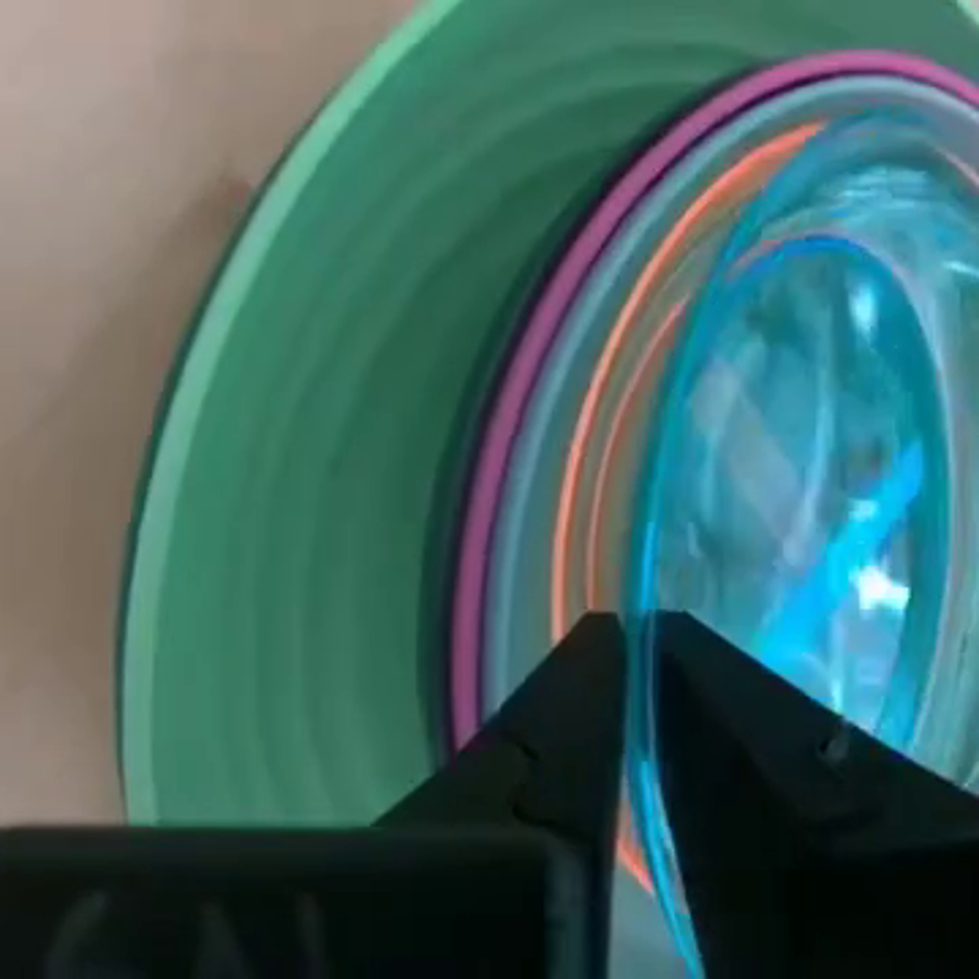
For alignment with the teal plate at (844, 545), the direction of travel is right.
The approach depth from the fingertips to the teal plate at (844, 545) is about 0.057 metres.
